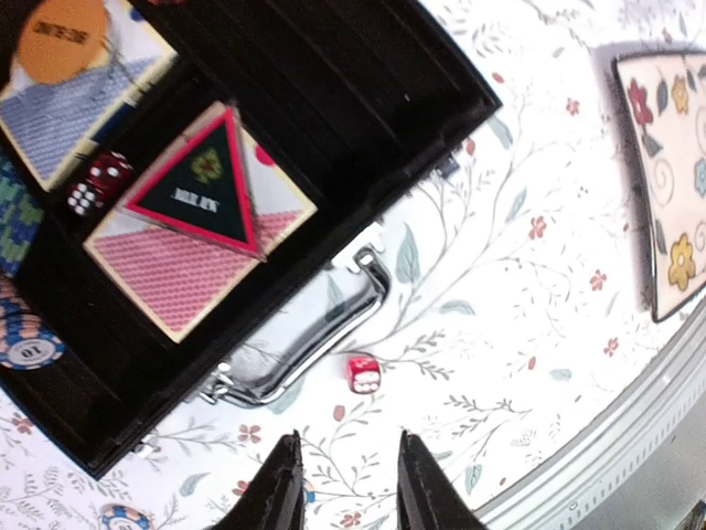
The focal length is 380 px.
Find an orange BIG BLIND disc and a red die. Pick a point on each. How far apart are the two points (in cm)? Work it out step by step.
Orange BIG BLIND disc: at (62, 35), depth: about 11.4 cm
Red die: at (364, 369), depth: about 19.2 cm
Gap across the image: about 21.0 cm
Depth gap = 19.2 - 11.4 = 7.8 cm
Total distance = sqrt(gap across the image^2 + depth gap^2) = sqrt(21.0^2 + 7.8^2) = 22.4 cm
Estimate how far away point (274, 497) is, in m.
0.063
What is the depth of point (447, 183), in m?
0.198
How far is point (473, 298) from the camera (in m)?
0.211
